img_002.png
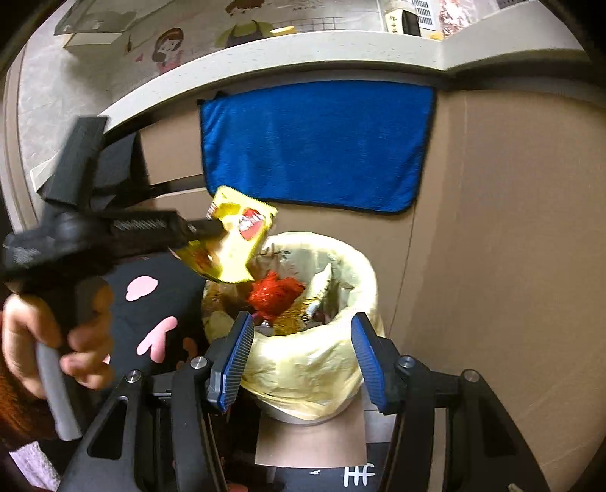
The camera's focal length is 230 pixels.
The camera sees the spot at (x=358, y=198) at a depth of 37 centimetres.
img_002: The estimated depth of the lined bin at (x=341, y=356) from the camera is 22 centimetres.
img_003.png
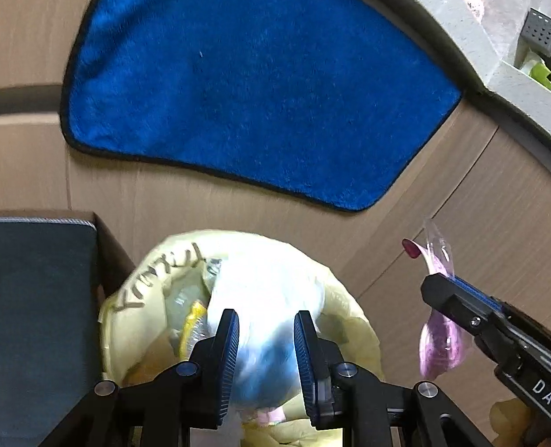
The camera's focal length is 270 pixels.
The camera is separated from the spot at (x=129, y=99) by 16 centimetres.
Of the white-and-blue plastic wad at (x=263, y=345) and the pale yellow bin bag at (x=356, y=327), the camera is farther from the pale yellow bin bag.
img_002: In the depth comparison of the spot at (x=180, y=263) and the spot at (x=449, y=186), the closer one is the spot at (x=449, y=186).
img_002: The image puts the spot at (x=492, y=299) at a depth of 20 centimetres.
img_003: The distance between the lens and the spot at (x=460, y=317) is 11 centimetres.
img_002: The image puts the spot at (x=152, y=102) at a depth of 28 centimetres.
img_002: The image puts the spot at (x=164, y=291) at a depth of 32 centimetres.
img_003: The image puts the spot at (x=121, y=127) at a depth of 17 centimetres.
